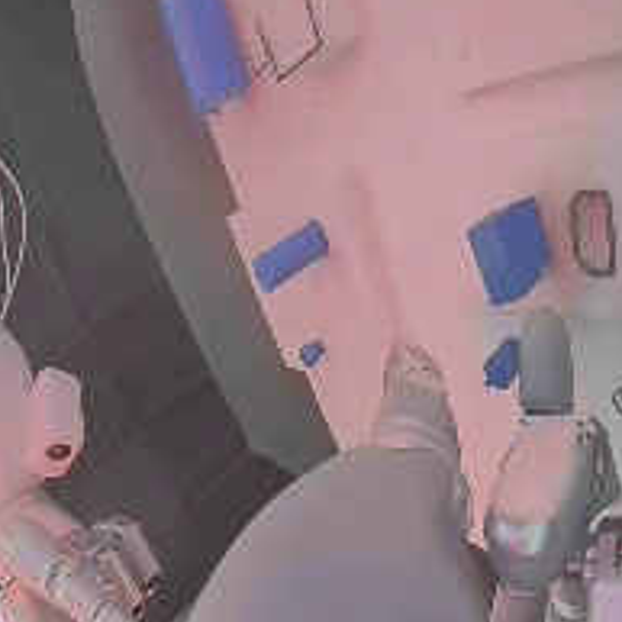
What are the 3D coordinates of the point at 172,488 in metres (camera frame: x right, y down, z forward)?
(-0.418, 0.382, 1.229)

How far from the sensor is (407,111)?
173 millimetres

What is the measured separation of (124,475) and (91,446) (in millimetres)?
112

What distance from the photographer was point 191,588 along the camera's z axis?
1247 mm

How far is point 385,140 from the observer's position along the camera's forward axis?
19.0cm

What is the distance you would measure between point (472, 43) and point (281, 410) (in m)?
0.412

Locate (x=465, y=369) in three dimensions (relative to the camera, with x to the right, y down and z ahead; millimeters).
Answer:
(75, 21, 203)

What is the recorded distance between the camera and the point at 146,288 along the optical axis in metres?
1.145

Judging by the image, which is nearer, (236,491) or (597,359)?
(597,359)

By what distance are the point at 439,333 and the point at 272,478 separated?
4.360 ft

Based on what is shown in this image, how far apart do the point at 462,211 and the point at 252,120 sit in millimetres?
162

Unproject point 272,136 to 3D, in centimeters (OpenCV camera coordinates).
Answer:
(-2.6, -8.3, 26.7)

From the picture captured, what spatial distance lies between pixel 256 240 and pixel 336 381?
3.84 inches

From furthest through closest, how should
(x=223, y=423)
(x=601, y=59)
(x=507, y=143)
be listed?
(x=223, y=423), (x=507, y=143), (x=601, y=59)

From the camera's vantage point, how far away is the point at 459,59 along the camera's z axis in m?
0.136

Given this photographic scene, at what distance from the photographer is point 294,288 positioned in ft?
0.956

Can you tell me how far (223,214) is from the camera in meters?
0.392

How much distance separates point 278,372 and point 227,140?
0.196 m

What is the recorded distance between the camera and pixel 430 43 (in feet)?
0.492

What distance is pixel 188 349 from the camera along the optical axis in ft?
4.057

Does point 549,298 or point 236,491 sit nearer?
point 549,298

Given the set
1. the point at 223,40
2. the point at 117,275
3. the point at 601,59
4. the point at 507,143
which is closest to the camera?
the point at 601,59
